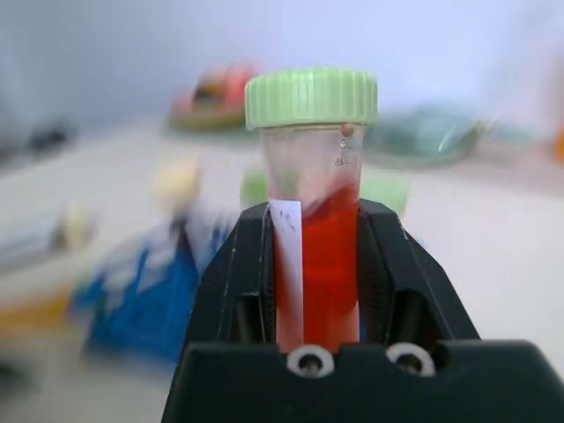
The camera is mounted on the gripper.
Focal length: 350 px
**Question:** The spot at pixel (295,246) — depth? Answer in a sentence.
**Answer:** The camera sees the spot at pixel (295,246) at a depth of 8.5 cm.

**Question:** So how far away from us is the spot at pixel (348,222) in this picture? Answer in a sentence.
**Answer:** In camera coordinates, the spot at pixel (348,222) has a depth of 8.6 cm.

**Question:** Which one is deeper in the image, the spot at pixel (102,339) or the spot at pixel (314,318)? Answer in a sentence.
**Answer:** Looking at the spot at pixel (314,318) and the spot at pixel (102,339), the one further back is the spot at pixel (102,339).

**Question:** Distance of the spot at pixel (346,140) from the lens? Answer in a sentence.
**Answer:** Measured from the camera, the spot at pixel (346,140) is 8.0 cm away.

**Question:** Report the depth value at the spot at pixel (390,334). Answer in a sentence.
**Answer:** Looking through the camera, the spot at pixel (390,334) is about 7.0 cm away.

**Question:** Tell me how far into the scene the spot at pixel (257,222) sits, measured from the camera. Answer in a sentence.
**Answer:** The spot at pixel (257,222) appears at a camera distance of 8.5 cm.

